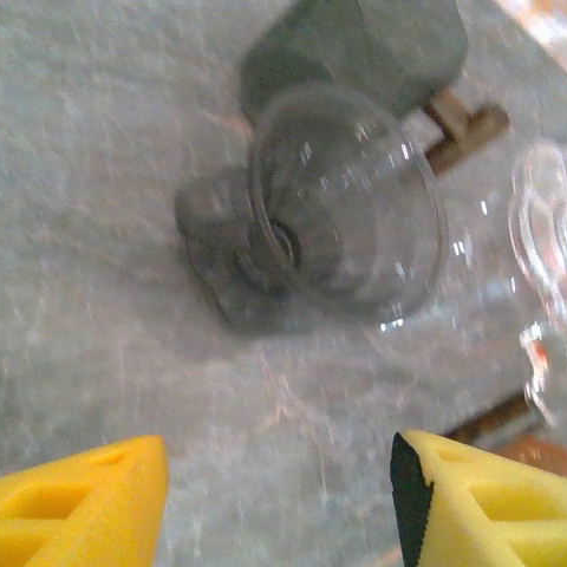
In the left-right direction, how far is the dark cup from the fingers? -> Right 3.4 cm
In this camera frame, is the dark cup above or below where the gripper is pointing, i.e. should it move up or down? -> Up
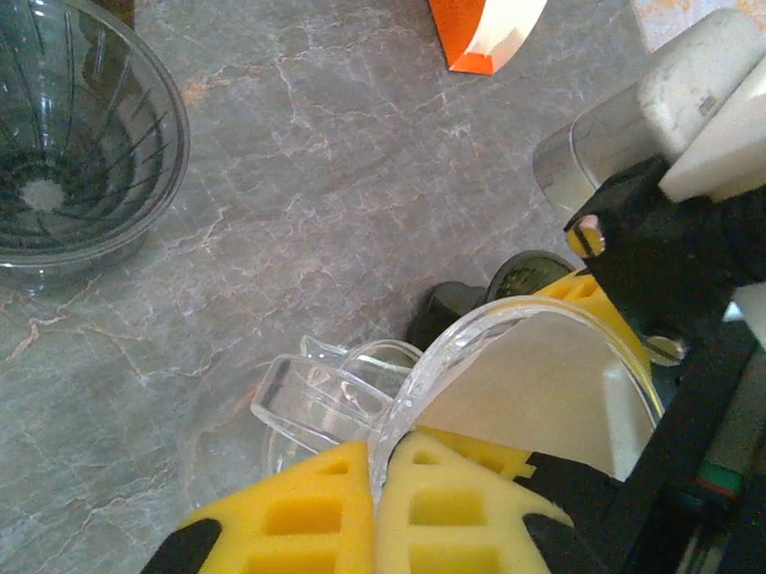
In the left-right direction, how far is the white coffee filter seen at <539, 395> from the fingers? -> Right 4.6 cm
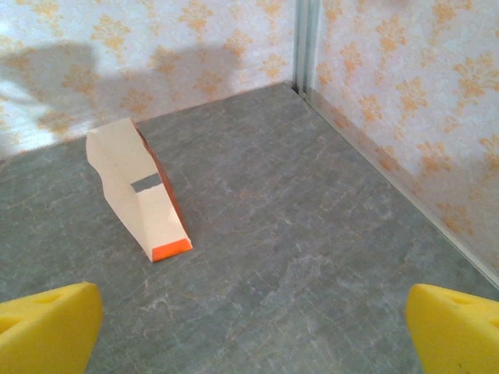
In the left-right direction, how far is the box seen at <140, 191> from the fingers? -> Left 15.5 cm
